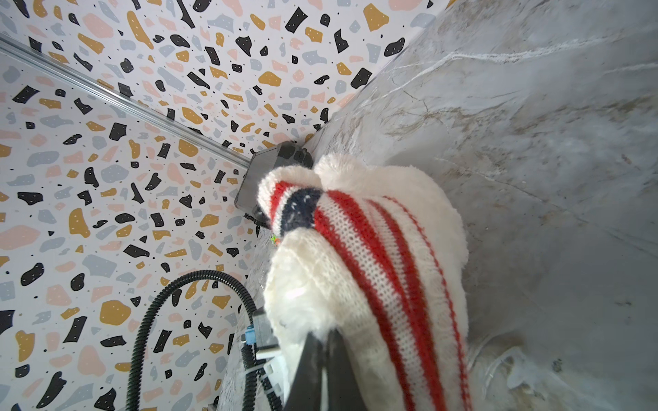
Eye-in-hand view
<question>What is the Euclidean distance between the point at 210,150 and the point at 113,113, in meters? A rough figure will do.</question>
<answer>0.29 m</answer>
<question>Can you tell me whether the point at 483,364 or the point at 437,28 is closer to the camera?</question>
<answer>the point at 483,364</answer>
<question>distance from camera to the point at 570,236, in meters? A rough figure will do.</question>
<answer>0.19 m</answer>
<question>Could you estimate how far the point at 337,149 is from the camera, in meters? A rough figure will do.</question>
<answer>0.57 m</answer>
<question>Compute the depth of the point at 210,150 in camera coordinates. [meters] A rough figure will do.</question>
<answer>0.86 m</answer>
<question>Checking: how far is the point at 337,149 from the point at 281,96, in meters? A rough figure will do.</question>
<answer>0.25 m</answer>
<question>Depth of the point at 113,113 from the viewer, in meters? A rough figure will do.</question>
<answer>0.73 m</answer>
